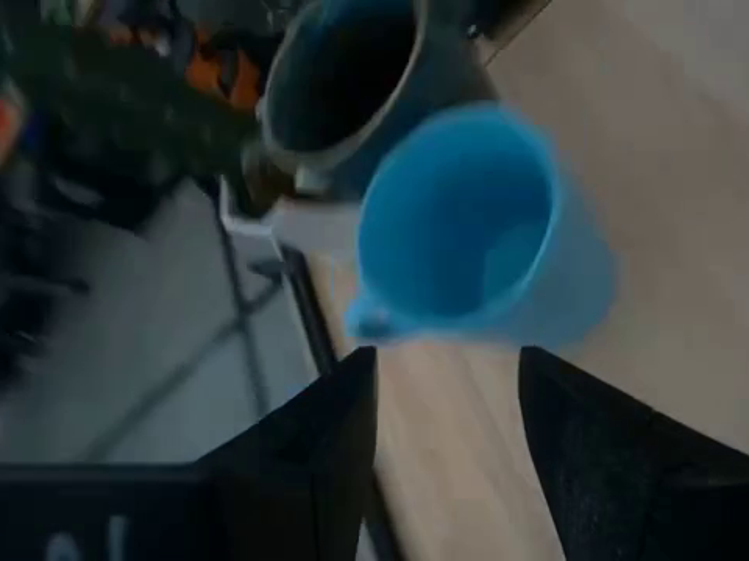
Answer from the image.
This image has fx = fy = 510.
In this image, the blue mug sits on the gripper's right.
